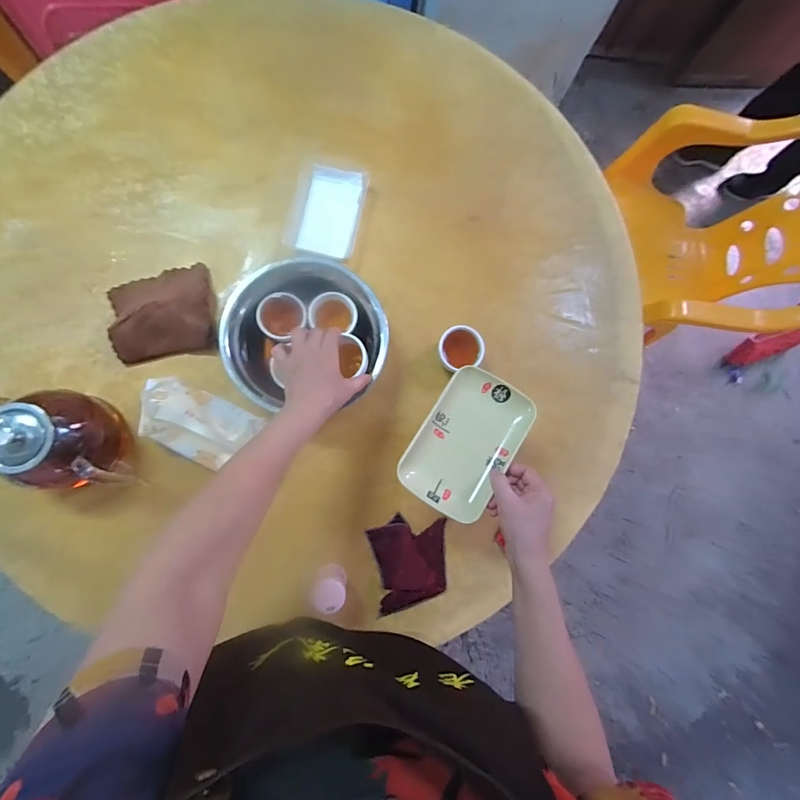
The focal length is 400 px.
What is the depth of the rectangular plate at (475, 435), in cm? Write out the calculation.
Edge pixels: (506, 382), (429, 505)
Physical size ~ 19.0 cm
Apparent size = sqrt((506 - 429)**2 + (505 - 382)**2) = 145 px
Distance = focal length * physical size / apparent size = 400 * 19.0 / 145 = 52.4 cm
